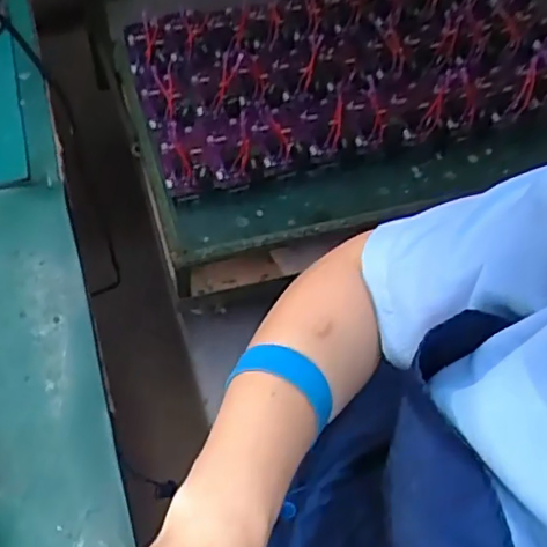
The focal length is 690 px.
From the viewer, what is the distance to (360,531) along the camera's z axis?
1.583 ft

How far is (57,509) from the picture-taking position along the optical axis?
0.356 meters

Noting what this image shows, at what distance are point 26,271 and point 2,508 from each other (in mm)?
152

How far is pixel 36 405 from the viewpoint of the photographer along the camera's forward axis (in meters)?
0.389

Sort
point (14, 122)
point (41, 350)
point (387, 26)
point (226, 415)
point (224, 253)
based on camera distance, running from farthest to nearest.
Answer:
point (387, 26), point (224, 253), point (14, 122), point (41, 350), point (226, 415)

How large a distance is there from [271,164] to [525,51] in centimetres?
56.0

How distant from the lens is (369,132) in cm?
123.4

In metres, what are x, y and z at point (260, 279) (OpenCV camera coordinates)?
(-0.023, 0.010, 1.238)

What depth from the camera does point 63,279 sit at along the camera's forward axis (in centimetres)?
43.1

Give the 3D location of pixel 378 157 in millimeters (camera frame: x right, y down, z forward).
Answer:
(183, -202, 1239)

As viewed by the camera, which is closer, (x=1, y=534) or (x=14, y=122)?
(x=1, y=534)

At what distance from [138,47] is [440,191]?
24.19 inches

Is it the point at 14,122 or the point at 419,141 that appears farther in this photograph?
the point at 419,141

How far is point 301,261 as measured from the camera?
1207 mm

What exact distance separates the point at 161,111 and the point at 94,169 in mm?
167

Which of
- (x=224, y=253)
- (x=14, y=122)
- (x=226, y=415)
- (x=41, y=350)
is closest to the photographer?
(x=226, y=415)

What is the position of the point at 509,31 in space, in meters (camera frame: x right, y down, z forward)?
(0.449, -0.461, 1.376)

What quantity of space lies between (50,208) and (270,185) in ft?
2.440

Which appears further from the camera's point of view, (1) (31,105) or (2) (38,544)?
(1) (31,105)

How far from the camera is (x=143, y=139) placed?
122.0cm

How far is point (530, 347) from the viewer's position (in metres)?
0.268

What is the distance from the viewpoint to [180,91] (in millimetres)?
1265

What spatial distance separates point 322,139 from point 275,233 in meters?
0.192
